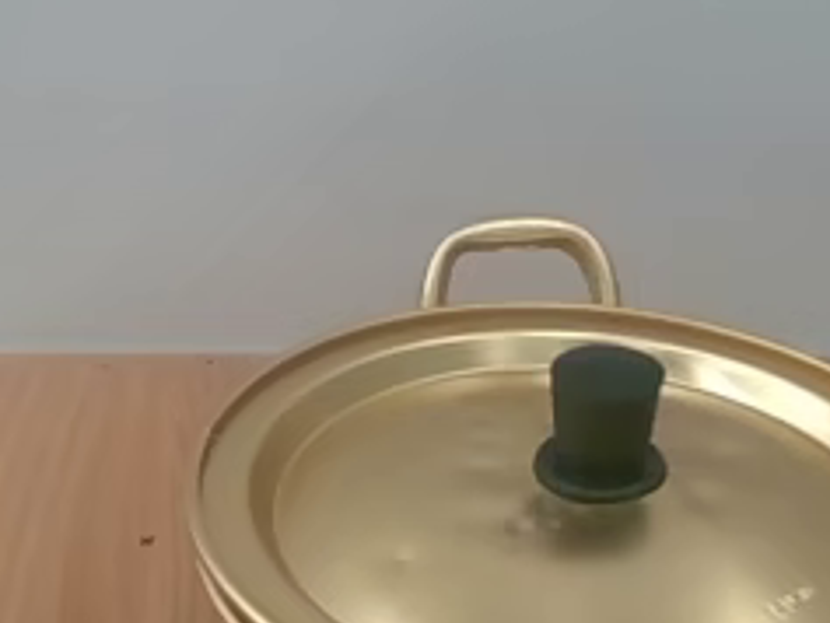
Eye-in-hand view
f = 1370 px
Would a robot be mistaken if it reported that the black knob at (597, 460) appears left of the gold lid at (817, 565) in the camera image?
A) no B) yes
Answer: A)
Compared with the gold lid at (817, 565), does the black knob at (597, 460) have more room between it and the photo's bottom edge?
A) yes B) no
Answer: A)
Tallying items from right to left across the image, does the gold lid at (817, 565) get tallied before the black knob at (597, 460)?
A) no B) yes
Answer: B)
